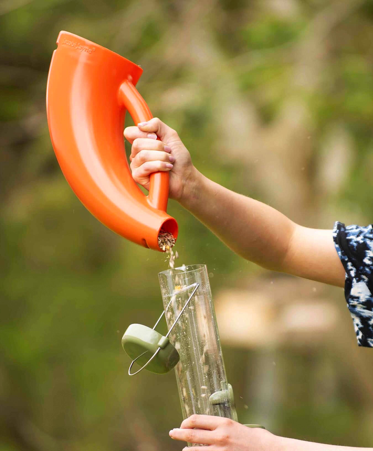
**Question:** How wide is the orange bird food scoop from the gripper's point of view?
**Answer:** Close to 13.6 cm.

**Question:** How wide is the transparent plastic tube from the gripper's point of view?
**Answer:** Close to 5.8 cm.

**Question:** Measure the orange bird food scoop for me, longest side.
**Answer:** Around 30.6 cm, longest side.

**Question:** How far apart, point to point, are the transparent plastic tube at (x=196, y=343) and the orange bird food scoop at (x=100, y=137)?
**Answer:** Somewhere around 30.1 cm.

